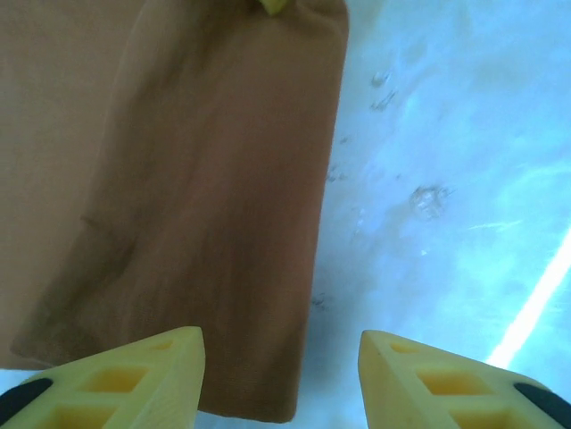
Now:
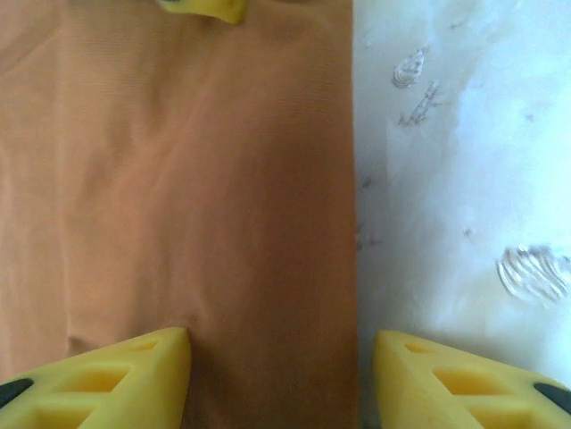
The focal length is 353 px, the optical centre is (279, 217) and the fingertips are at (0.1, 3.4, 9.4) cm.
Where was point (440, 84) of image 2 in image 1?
[397, 90]
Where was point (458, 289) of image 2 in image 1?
[386, 211]
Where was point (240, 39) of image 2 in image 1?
[272, 28]
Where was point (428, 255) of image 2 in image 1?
[372, 188]
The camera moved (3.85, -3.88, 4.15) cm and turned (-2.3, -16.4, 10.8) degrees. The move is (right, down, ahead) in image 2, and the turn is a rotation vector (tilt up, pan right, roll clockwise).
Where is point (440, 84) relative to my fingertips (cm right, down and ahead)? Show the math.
Same point in image 1: (397, 90)
Lens distortion: small
Corrected for the turn = (397, 90) rotated by (2.3, 16.4, -10.8) degrees = (494, 20)
Disparity in y = 20 - 84 = -64 px
Pixels from centre = 20 - 217 = -197 px
Depth = (focal length * move down - pixels from centre * move ahead) / disparity = (353 * (-3.88) - (-197) * 4.15) / (-64) = (-1369.64 - (-817.55)) / (-64) = -552.09 / (-64) = 8.6 cm
Right of the camera = (x - centre x) * depth / focal length = (440 - 279) * 8.6 / 353 = 3.9 cm
Down from the camera = (y - centre y) * depth / focal length = (84 - 217) * 8.6 / 353 = -3.2 cm
Offset = (right, down, depth) - fingertips = (3.9, -3.2, 8.6) - (0.1, 3.4, 9.4) = (3.8, -6.6, -0.8) cm
Would the fingertips close on that exact spot? no
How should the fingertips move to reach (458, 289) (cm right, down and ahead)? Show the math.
Same point in image 1: (386, 211)
Lens distortion: small
Corrected for the turn = (386, 211) rotated by (2.3, 16.4, -10.8) degrees = (505, 162)
Disparity in y = 162 - 289 = -127 px
Pixels from centre = 162 - 217 = -55 px
Depth = (focal length * move down - pixels from centre * move ahead) / disparity = (353 * (-3.88) - (-55) * 4.15) / (-127) = (-1369.64 - (-228.25)) / (-127) = -1141.39 / (-127) = 9.0 cm
Right of the camera = (x - centre x) * depth / focal length = (458 - 279) * 9.0 / 353 = 4.6 cm
Down from the camera = (y - centre y) * depth / focal length = (289 - 217) * 9.0 / 353 = 1.8 cm
Offset = (right, down, depth) - fingertips = (4.6, 1.8, 9.0) - (0.1, 3.4, 9.4) = (4.5, -1.6, -0.4) cm
Would the fingertips close on that exact spot? maybe
